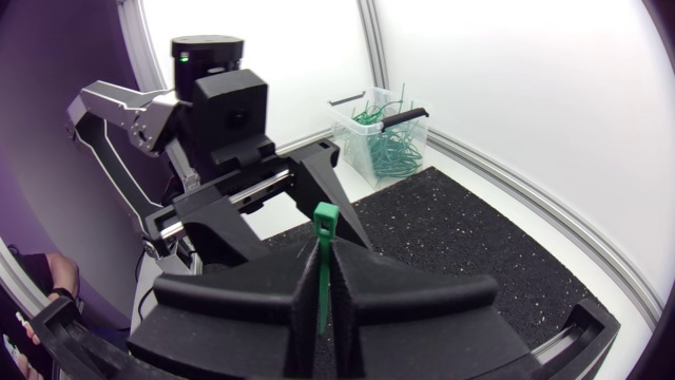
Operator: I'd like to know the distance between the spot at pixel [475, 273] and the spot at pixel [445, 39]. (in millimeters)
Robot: Estimated: 534 millimeters.
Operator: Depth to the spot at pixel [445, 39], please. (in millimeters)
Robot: Close to 479 millimeters.
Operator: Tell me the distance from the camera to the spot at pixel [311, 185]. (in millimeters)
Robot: About 164 millimeters from the camera.
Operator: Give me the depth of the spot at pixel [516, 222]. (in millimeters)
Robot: Around 364 millimeters.
